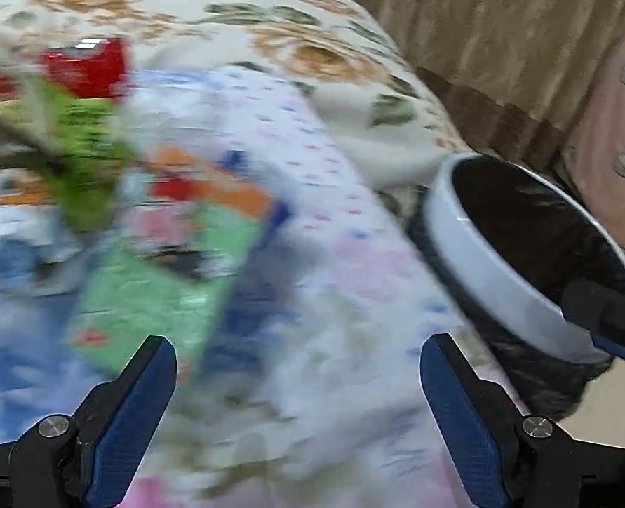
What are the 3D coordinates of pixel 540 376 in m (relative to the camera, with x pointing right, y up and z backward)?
(0.139, -0.076, -0.231)

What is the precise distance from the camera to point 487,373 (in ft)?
0.724

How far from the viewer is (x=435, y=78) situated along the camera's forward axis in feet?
5.308

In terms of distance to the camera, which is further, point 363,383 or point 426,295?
point 426,295

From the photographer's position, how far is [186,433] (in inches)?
6.11

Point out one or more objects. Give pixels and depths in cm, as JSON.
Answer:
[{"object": "pale floral bedspread", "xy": [245, 505], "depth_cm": 13.9}, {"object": "green rectangular carton", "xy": [161, 295], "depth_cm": 14.8}]

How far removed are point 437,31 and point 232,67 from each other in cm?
136.9

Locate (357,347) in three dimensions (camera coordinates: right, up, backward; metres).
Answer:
(0.023, -0.047, -0.213)

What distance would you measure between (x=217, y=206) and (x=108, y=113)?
11.9cm

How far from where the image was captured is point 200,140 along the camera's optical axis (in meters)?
0.244

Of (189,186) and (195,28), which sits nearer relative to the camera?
(189,186)

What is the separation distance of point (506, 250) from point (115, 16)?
542 millimetres

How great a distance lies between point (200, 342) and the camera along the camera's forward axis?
150 mm

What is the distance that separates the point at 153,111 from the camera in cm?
22.5

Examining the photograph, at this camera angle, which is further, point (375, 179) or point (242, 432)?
point (375, 179)

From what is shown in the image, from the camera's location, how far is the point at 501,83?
1608mm

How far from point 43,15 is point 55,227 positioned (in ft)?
1.466

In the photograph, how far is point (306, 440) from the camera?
0.551ft
